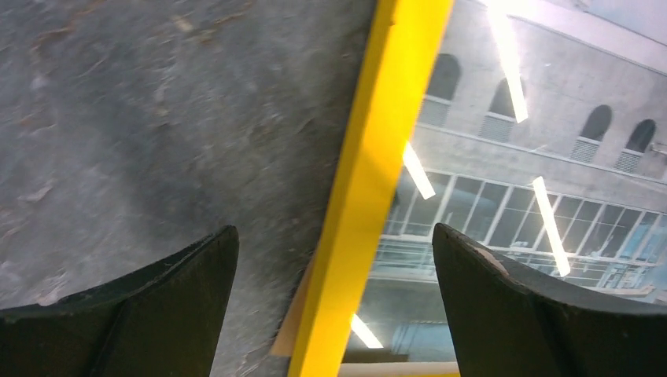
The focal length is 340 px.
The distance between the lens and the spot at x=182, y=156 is 5 inches.
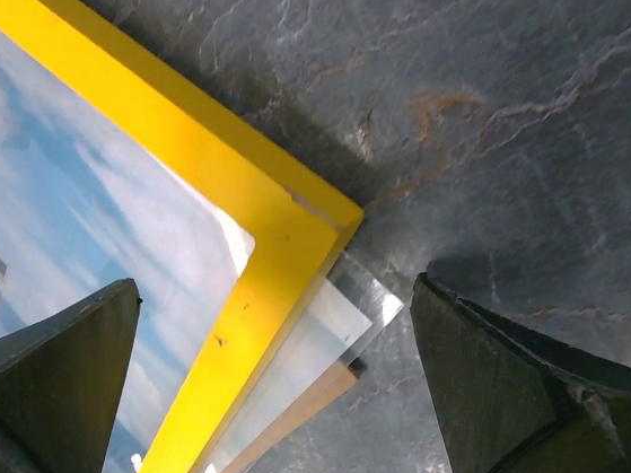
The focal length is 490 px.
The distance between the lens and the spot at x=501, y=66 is 5 inches.
